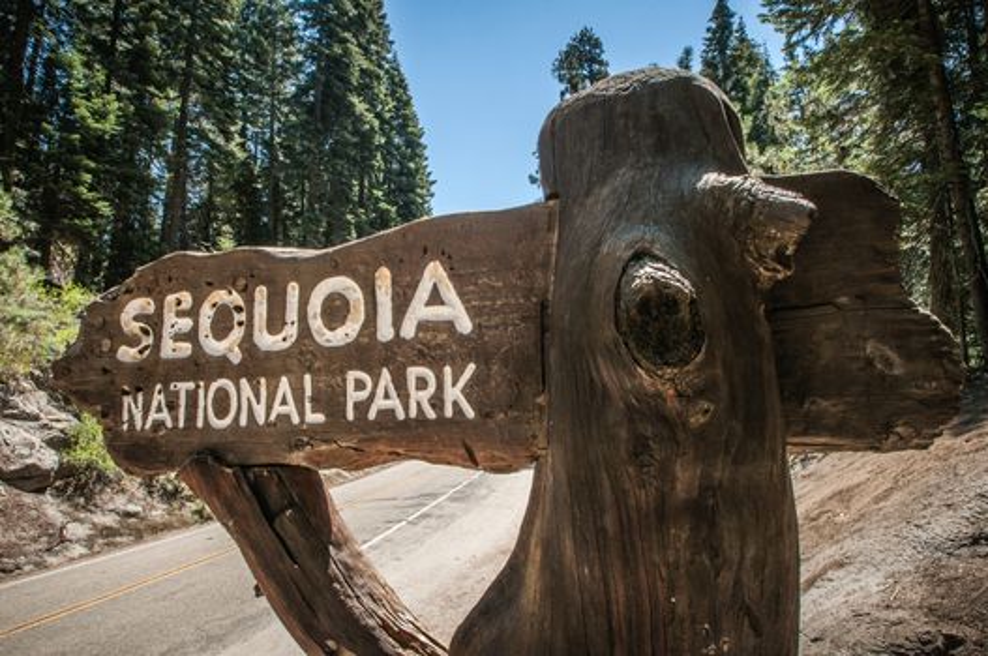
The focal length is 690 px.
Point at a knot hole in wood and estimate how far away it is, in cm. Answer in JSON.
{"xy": [658, 313], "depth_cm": 169.8}
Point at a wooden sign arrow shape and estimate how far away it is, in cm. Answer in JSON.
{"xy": [330, 349], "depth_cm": 204.8}
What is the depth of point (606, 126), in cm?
184.7
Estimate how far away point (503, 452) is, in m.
1.92
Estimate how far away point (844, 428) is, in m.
1.80
